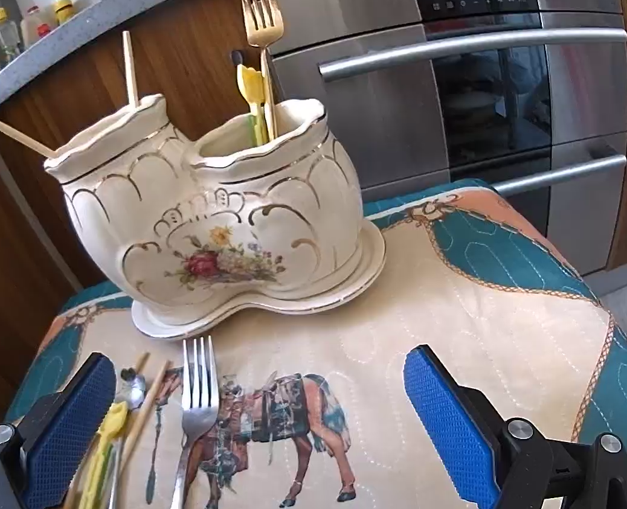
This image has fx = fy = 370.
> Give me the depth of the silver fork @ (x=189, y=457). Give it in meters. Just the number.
0.171
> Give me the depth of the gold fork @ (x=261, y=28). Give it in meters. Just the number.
0.220
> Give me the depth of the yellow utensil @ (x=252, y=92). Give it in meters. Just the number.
0.213
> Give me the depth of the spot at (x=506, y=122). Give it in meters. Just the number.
0.472
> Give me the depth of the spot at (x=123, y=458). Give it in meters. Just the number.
0.175
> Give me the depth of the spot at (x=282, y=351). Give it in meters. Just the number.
0.219
